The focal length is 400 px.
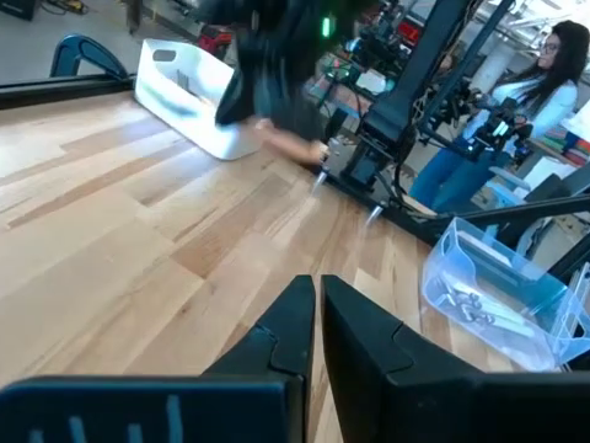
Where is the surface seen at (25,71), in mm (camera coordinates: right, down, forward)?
(-1606, -888, 2303)

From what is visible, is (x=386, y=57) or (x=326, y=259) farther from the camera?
(x=386, y=57)

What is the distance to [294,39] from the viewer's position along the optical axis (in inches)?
11.79

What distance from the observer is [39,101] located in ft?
1.453

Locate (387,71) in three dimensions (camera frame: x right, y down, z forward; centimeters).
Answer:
(37.6, -60.8, 163.4)

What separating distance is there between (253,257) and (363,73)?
4.710 ft

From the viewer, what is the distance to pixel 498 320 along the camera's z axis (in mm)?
498

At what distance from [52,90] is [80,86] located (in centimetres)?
4.6

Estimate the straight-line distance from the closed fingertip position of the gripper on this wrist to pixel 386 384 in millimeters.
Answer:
51

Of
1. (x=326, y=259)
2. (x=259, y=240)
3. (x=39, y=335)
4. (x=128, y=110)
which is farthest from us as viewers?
(x=128, y=110)

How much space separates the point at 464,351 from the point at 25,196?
1.566 feet

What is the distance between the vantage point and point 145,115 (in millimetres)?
553

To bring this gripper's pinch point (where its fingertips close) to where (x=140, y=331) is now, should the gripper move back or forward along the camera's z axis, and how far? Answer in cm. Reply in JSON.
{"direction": "forward", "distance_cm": 16.7}

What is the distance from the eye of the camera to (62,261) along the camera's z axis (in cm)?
29.0

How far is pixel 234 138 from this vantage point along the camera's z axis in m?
0.537

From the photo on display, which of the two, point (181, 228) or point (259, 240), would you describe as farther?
point (259, 240)

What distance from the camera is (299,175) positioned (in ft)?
2.121

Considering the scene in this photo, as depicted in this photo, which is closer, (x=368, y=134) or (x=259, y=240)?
(x=259, y=240)

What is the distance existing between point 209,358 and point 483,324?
1.216 ft

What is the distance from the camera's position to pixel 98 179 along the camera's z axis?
15.32 inches

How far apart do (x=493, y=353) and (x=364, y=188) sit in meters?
0.315

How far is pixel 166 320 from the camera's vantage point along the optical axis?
0.295m

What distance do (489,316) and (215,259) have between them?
1.147 ft

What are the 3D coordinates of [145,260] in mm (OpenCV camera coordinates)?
(-127, 33, 333)

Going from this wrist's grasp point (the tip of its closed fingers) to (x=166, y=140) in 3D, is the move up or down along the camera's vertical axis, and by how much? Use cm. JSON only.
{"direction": "up", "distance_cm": 12.6}

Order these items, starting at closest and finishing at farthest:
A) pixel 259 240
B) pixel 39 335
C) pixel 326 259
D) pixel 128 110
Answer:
pixel 39 335, pixel 259 240, pixel 326 259, pixel 128 110

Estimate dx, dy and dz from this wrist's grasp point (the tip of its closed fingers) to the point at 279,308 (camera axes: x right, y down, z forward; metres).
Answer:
(-0.010, -0.002, -0.028)
